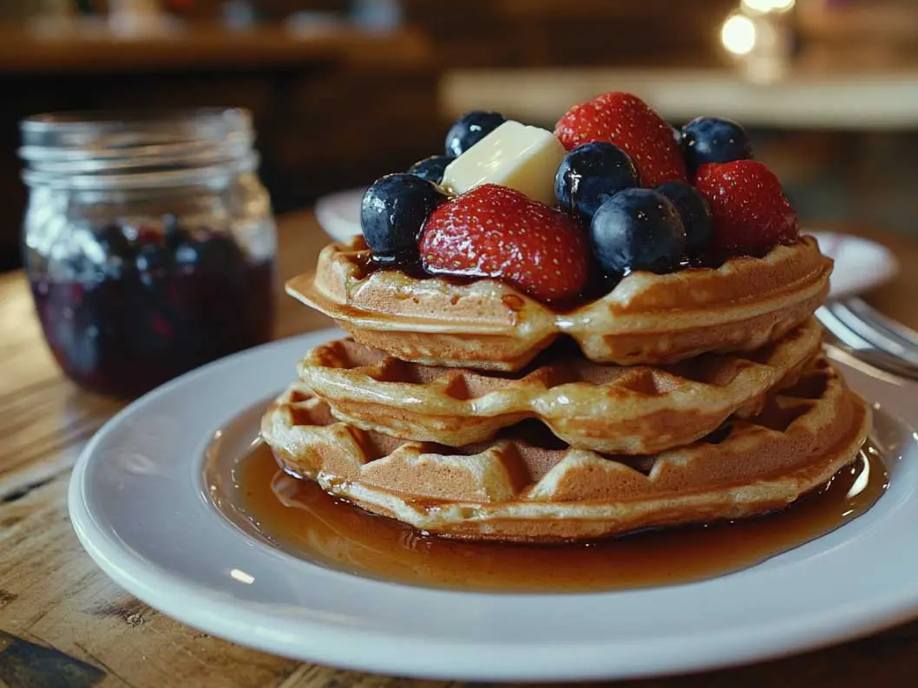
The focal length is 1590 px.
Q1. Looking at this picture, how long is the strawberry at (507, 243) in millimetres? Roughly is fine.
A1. The longest measurement of the strawberry at (507, 243) is around 35 mm.

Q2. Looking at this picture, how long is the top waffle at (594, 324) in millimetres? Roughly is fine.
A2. The longest measurement of the top waffle at (594, 324) is around 111 mm.

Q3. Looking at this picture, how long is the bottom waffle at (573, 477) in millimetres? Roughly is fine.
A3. The longest measurement of the bottom waffle at (573, 477) is around 122 mm.

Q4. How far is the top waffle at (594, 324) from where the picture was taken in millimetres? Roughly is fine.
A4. From the lens, the top waffle at (594, 324) is about 323 mm away.

